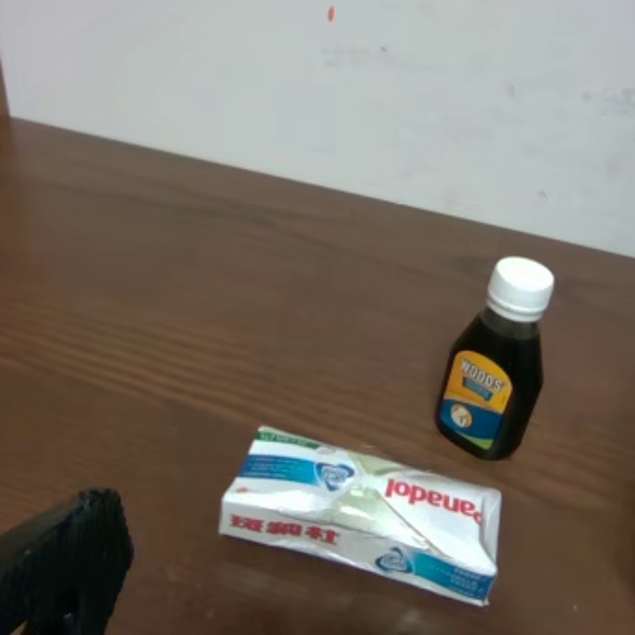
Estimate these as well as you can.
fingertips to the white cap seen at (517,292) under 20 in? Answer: Yes.
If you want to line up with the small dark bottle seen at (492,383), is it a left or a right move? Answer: The small dark bottle seen at (492,383)? right.
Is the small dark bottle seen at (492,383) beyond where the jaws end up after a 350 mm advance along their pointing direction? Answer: No.
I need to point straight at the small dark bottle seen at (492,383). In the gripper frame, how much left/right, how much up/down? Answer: You'd move 1.9 in to the right and 4.1 in down.
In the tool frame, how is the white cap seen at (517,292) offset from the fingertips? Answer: The TCP reaches the white cap seen at (517,292) after a tool-frame translation of 2.2 in to the right, 2.0 in down and 7.5 in forward.
